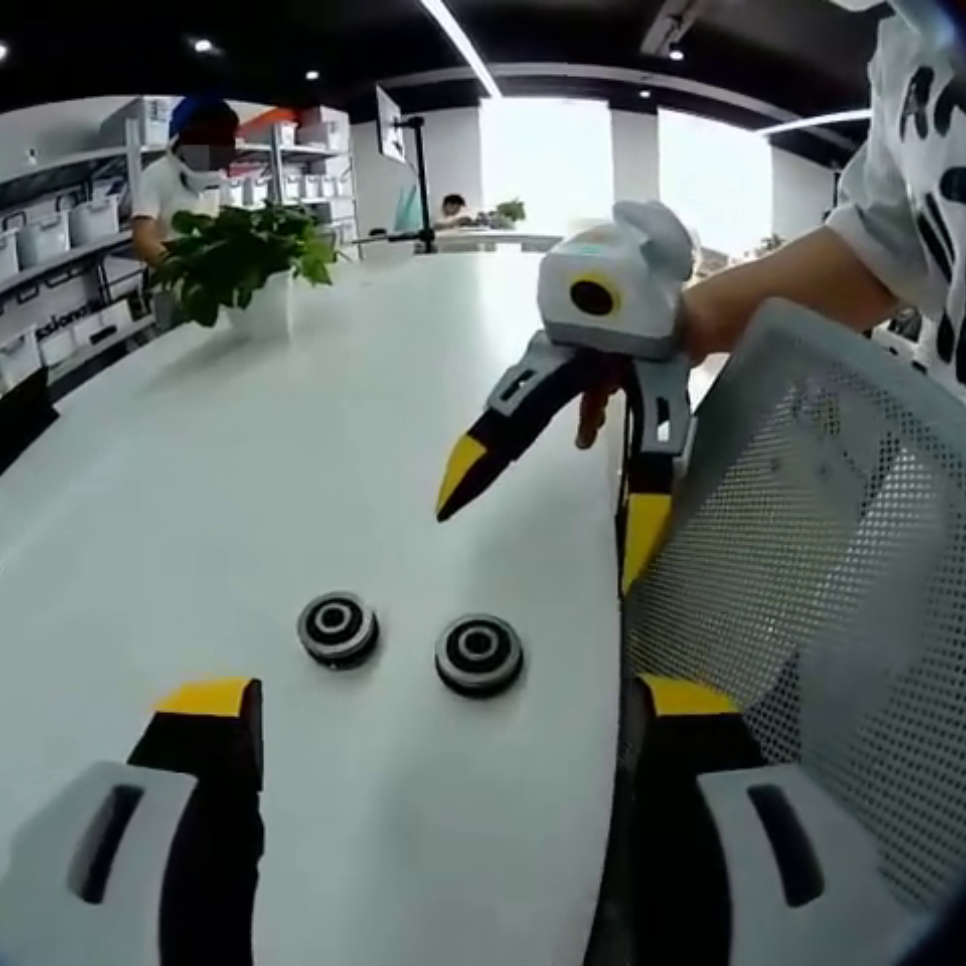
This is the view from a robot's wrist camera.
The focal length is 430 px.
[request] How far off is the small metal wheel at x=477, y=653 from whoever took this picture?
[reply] About 19.5 cm.
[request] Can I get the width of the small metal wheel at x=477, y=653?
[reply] It's about 4.2 cm across.
